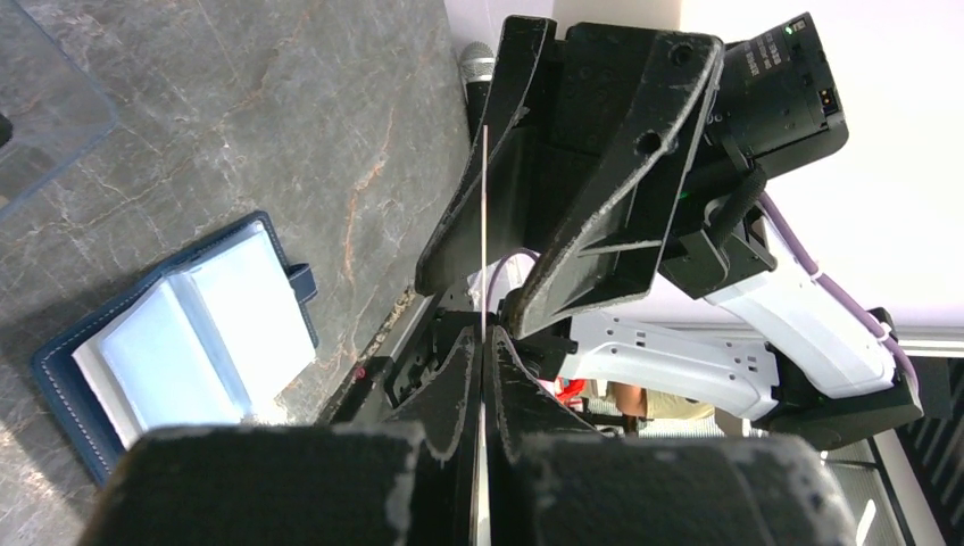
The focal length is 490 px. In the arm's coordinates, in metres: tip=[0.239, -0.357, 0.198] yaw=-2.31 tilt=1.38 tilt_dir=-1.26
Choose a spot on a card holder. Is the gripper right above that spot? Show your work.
Card holder: pixel (65, 389)
Where the gripper would land: (126, 339)
Gap right in the image: about -0.019 m
Gap up in the image: about -0.019 m
Image right, in the arm's axes = (cos(yaw), sin(yaw)) = (cos(-2.31), sin(-2.31)) = (-0.674, -0.739)
Image up, in the arm's axes = (-sin(yaw), cos(yaw)) = (0.739, -0.674)
Move = gap right * image right + gap up * image up = -0.019 * (-0.674, -0.739) + (-0.019) * (0.739, -0.674) = (-0.001, 0.027) m
Target = tip + move = (0.239, -0.357) + (-0.001, 0.027) = (0.238, -0.330) m
Length of the move = sqrt((-0.001)^2 + 0.027^2) = 0.027 m
Lined up (within 0.02 m)? 0.027 >= 0.02, so no
